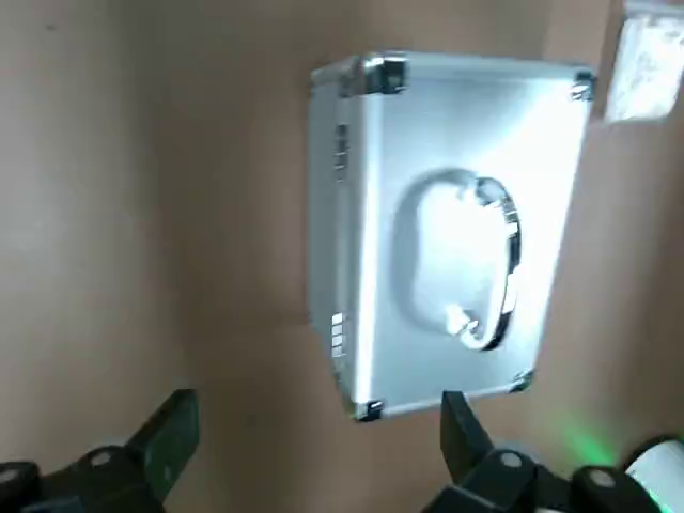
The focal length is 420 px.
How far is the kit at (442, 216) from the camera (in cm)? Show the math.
Real span: about 23.9 cm
Edges: (427, 407), (455, 55)
Apparent span = sqrt((455 - 427)^2 + (407 - 55)^2) = 353 px
Distance = focal length * real span / apparent span = 420 * 23.9 / 353 = 28.4 cm
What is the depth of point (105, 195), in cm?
34.2
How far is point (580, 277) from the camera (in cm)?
53.1
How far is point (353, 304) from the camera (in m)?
0.28
